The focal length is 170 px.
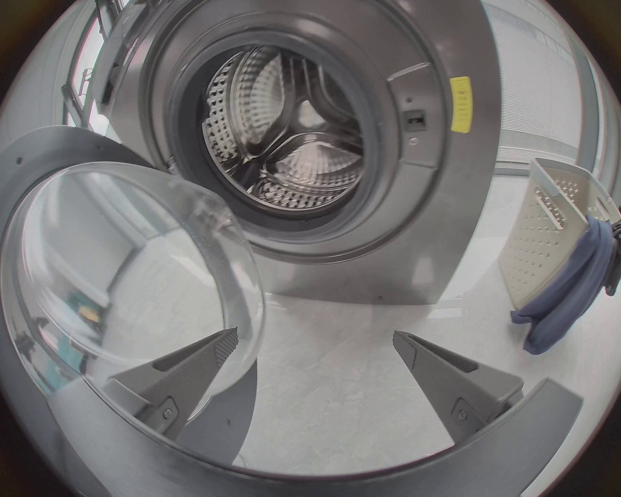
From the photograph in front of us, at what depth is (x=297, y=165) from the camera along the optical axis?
0.49m

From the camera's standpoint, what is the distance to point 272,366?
0.46 meters

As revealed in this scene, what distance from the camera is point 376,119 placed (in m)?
0.14

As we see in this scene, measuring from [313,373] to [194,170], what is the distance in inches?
22.27

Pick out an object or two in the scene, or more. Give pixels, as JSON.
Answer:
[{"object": "blue garment", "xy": [569, 284]}]

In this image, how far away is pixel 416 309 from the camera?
16.54 inches

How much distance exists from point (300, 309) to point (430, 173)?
1.745 feet

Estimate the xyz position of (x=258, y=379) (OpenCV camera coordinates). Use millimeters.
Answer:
(-167, 420, 443)

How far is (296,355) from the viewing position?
0.46m

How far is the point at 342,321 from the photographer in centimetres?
48.7

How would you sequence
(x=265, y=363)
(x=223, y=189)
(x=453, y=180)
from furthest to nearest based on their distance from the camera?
(x=265, y=363), (x=223, y=189), (x=453, y=180)

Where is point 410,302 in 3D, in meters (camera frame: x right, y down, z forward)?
(0.277, 0.151, 0.413)

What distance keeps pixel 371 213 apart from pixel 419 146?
0.11m

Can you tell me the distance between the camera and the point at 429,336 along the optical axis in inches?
14.25

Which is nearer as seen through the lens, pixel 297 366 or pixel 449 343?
pixel 449 343

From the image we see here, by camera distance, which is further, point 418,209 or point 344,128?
point 344,128

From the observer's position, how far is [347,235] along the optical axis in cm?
27.7

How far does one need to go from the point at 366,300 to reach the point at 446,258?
0.866 feet
